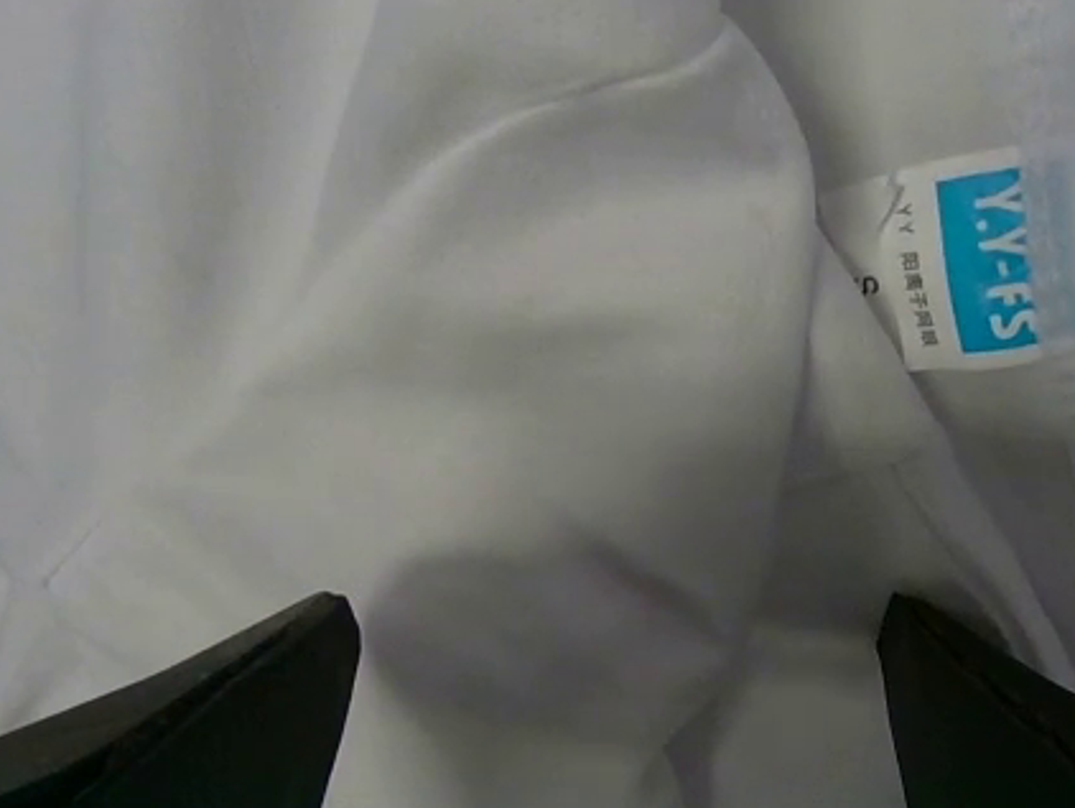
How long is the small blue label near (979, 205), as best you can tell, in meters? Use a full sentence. The length of the small blue label near (979, 205) is about 0.021 m.
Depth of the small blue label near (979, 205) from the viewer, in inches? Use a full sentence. The camera sees the small blue label near (979, 205) at a depth of 4.6 in.
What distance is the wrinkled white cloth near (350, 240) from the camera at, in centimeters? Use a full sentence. The wrinkled white cloth near (350, 240) is at a depth of 15.4 cm.
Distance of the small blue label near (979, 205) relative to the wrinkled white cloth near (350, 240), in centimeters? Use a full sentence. In the real scene, the wrinkled white cloth near (350, 240) and the small blue label near (979, 205) are separated by 9.3 cm, point to point.
